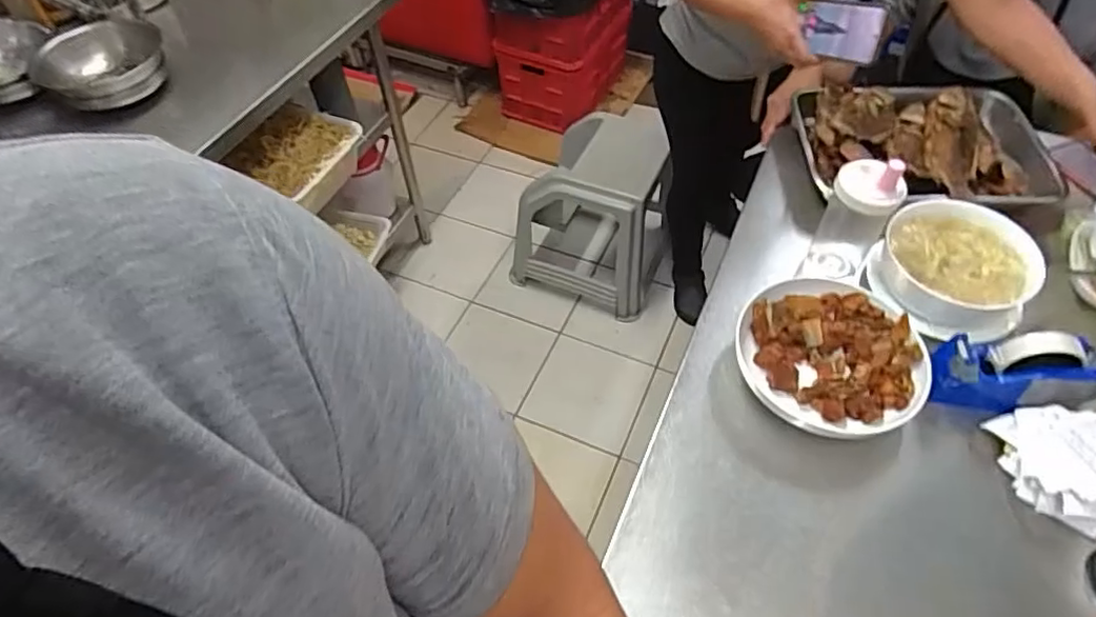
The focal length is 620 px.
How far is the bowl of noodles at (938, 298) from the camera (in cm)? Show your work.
Endpoints: (866, 269), (1045, 269)
Physical size: about 24.3 cm
Size in the image = 1045 - 866 = 179 px
Distance from the camera = focal length * physical size / size in the image = 620 * 24.3 / 179 = 84.2 cm
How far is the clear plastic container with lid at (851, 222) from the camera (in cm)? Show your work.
Endpoints: (882, 161), (834, 279)
Physical size: about 17.4 cm
Size in the image = sqrt((882 - 834)^2 + (279 - 161)^2) = 127 px
Distance from the camera = focal length * physical size / size in the image = 620 * 17.4 / 127 = 84.9 cm
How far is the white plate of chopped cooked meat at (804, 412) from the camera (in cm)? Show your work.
Endpoints: (735, 361), (931, 362)
Physical size: about 24.6 cm
Size in the image = sqrt((931 - 735)^2 + (362 - 361)^2) = 196 px
Distance from the camera = focal length * physical size / size in the image = 620 * 24.6 / 196 = 77.8 cm
